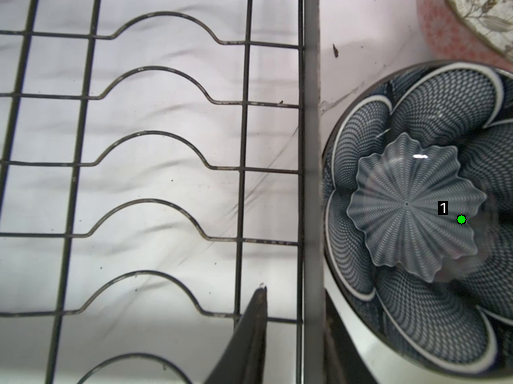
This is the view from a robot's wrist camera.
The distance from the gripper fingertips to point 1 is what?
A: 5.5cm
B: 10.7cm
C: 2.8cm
B: 10.7cm
